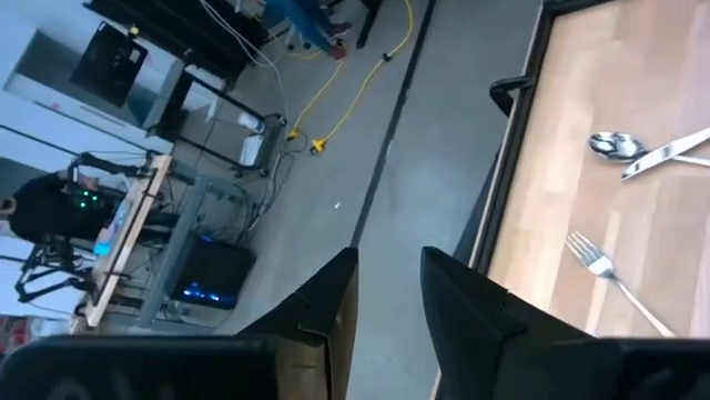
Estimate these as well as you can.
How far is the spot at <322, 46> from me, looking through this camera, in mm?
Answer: 3045 mm
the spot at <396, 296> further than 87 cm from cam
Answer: yes
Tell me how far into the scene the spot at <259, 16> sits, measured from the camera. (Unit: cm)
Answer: 392.2 cm
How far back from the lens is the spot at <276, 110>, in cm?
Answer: 367.3 cm
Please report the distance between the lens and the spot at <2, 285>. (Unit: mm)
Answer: 2824 mm
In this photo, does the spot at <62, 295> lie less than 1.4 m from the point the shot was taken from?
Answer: no
